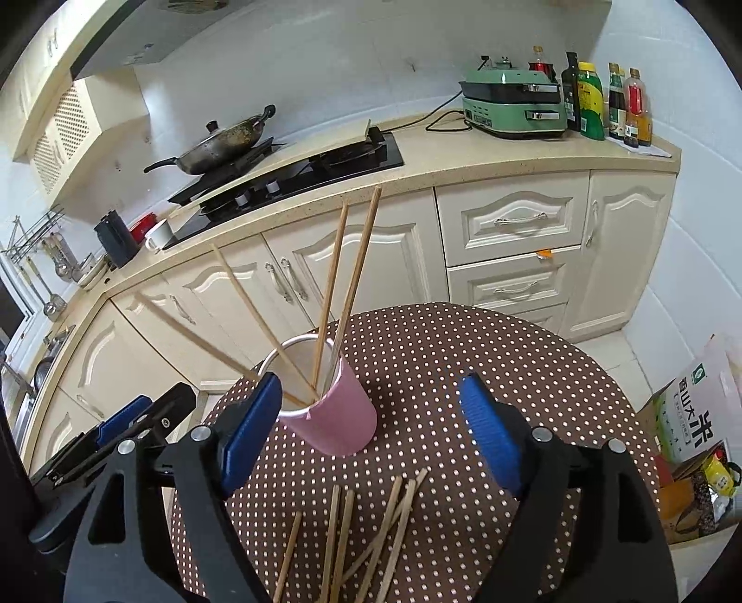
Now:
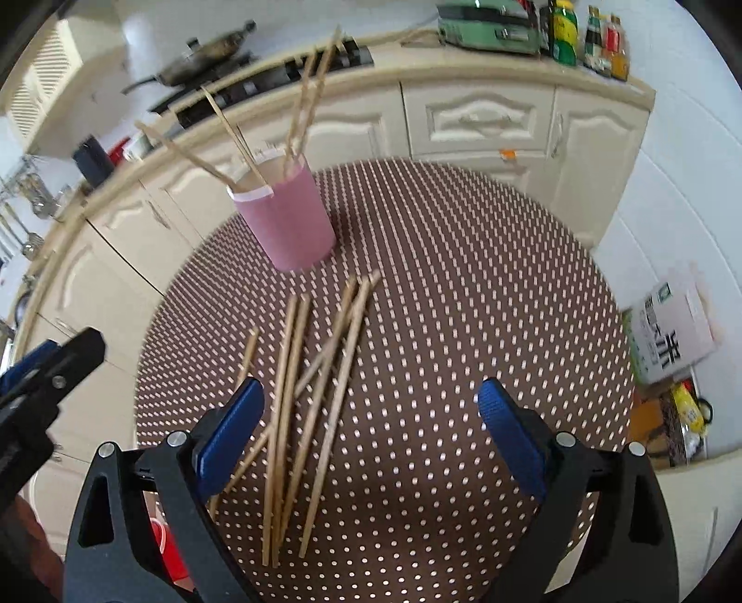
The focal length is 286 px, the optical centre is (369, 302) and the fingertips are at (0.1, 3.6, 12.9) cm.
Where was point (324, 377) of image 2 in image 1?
[371, 568]
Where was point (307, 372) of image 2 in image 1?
[353, 563]
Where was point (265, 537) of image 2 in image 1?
out of view
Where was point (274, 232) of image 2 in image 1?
[313, 435]
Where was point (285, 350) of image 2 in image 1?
[331, 541]
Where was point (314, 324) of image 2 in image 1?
[359, 519]
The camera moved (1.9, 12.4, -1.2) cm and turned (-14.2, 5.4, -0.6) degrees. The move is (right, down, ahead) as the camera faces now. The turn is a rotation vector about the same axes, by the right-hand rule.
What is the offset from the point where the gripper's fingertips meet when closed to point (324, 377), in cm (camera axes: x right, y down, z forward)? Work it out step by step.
In image 1: (371, 568)
Lens distortion: too large to triangulate
Depth: about 22.7 cm
Right of the camera: about -3.8 cm
Down from the camera: about 6.1 cm
From the fingertips = (right, down, depth) - fingertips = (-3.8, 6.1, 22.7) - (0.1, 3.6, 12.9) = (-3.9, 2.5, 9.8) cm
Is that point where the fingertips would close? no
